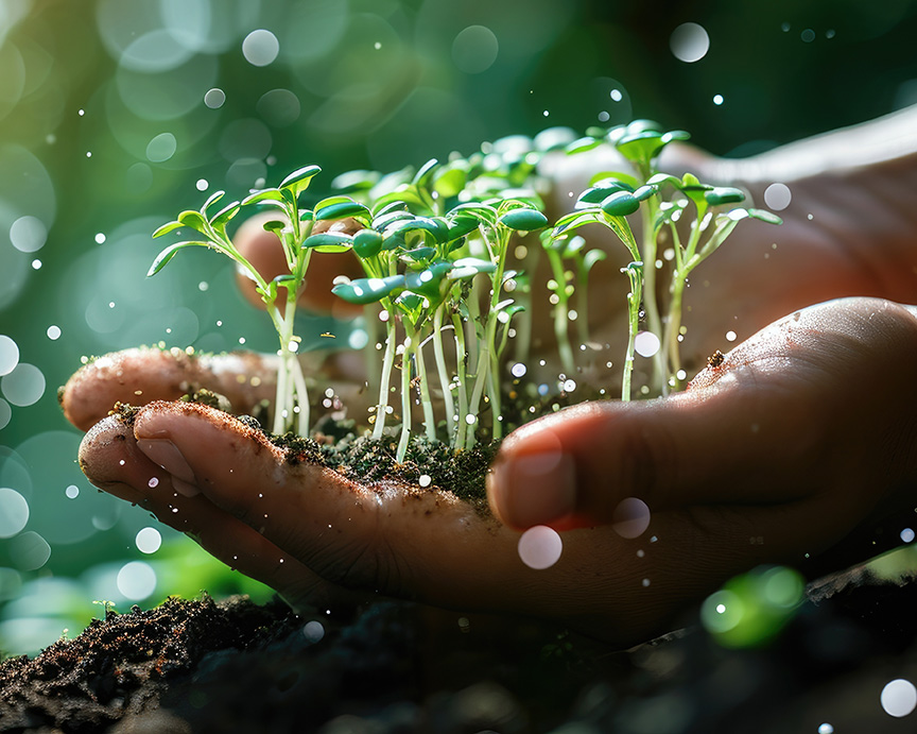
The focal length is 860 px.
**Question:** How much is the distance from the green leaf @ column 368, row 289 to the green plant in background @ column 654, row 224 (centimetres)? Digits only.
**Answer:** 8

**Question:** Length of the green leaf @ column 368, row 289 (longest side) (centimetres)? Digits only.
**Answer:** 1

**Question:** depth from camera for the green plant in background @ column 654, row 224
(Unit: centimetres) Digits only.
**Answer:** 19

